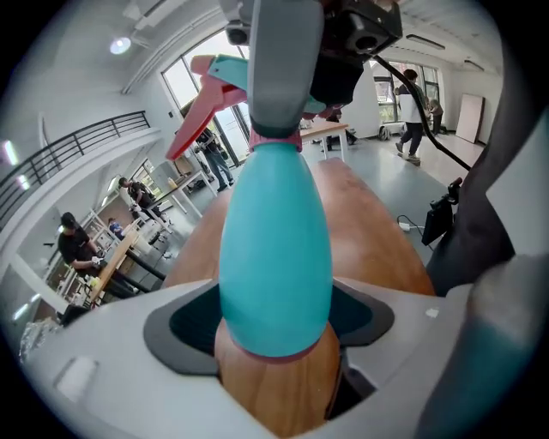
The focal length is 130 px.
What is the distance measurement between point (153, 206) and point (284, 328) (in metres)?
2.79

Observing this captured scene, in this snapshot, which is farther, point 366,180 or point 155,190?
point 155,190

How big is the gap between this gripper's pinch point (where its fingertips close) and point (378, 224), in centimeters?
22.7

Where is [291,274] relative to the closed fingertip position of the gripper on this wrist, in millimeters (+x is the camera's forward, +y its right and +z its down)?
(-39, 2, -19)

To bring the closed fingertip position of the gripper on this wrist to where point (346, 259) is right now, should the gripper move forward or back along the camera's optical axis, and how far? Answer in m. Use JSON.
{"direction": "forward", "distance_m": 0.084}

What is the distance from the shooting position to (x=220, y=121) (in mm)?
3363

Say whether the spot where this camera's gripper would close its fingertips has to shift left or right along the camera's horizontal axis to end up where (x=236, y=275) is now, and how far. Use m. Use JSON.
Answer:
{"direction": "left", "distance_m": 0.032}

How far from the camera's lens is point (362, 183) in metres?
0.32

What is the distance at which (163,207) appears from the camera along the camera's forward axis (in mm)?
4385

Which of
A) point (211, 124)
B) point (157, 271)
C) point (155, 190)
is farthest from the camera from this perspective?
point (155, 190)

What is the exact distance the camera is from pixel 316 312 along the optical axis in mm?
75

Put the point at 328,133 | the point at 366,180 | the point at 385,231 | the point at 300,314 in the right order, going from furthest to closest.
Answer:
the point at 366,180 → the point at 328,133 → the point at 385,231 → the point at 300,314

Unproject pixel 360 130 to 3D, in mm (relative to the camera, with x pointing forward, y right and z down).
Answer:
(3044, 2601, -2553)

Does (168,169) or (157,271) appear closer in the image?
(157,271)

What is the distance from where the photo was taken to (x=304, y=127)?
1.34 meters

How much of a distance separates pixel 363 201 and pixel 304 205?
27.4 cm

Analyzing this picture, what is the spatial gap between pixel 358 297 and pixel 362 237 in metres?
0.18

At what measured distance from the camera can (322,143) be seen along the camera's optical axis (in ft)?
10.42

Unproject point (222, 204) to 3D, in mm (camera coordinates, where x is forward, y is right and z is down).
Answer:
(520, -214, -47)

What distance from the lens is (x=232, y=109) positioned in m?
3.13

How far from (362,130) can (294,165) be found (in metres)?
4.70

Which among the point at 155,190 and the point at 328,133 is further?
the point at 155,190

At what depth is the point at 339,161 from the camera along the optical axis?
1.511 ft

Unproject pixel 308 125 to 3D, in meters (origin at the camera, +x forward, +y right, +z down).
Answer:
(1.301, 0.400, -1.047)

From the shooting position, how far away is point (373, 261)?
0.565ft

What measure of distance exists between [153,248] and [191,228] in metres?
1.18

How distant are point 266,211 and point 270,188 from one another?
0.049ft
